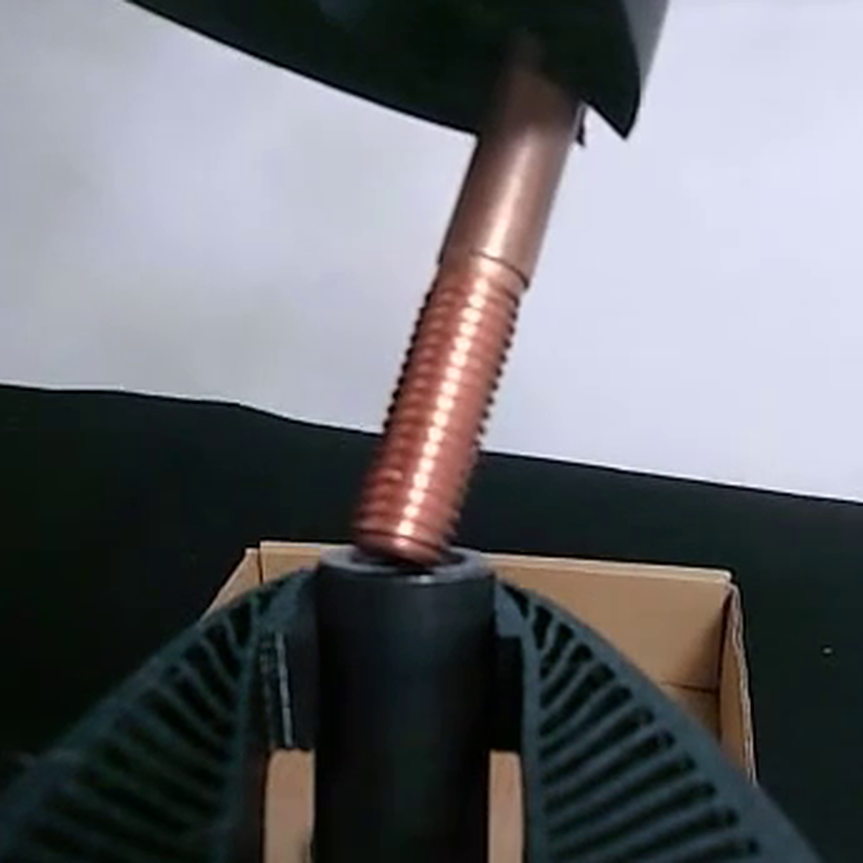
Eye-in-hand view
**Question:** What would the bolt measure tip to tip?
**Answer:** 2.2 in

**Question:** Can I get the width of the bolt?
**Answer:** 0.4 in

**Question:** What's the distance to the upright black sleeve from the camera position?
**Answer:** 4.8 in

**Question:** So how far away from us is the bolt in this picture?
**Answer:** 5.0 in

